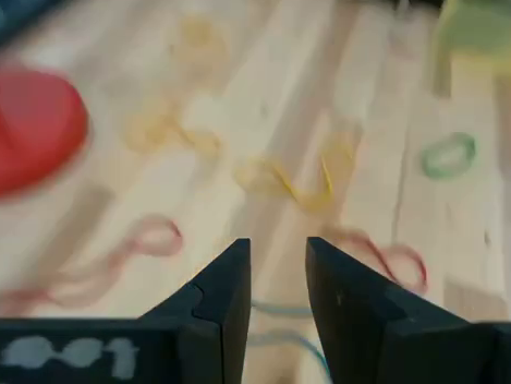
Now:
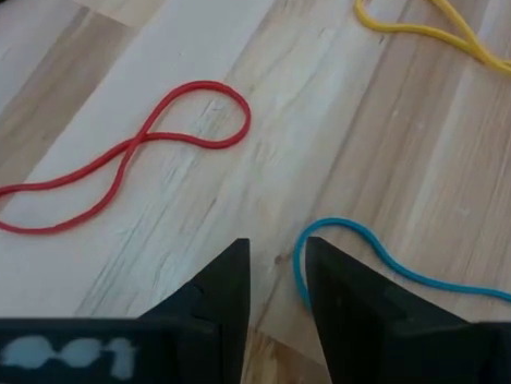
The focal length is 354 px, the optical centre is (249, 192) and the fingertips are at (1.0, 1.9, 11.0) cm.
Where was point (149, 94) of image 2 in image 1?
[126, 228]
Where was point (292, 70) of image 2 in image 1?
[204, 211]
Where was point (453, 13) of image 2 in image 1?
[282, 172]
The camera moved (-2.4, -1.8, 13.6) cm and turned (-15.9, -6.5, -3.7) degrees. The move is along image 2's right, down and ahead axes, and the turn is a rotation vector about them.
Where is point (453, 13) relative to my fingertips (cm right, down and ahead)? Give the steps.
In image 1: (282, 172)
Lens distortion: small
Corrected for the turn = (282, 172) rotated by (15.9, 6.5, 3.7) degrees = (331, 72)
Disparity in x = 331 - 453 = -122 px
Pixels from centre = 331 - 249 = 82 px
Depth = (focal length * move right - pixels from centre * move ahead) / disparity = (354 * (-2.4) - 82 * 13.6) / (-122) = (-849.6 - 1115.2) / (-122) = -1964.8 / (-122) = 16.1 cm
Right of the camera = (x - centre x) * depth / focal length = (453 - 249) * 16.1 / 354 = 9.3 cm
Down from the camera = (y - centre y) * depth / focal length = (13 - 192) * 16.1 / 354 = -8.1 cm
From the fingertips = (right, down, depth) - fingertips = (9.3, -8.1, 16.1) - (1.0, 1.9, 11.0) = (8.3, -10.0, 5.1) cm
If I closed now, would that point be between the fingertips? no
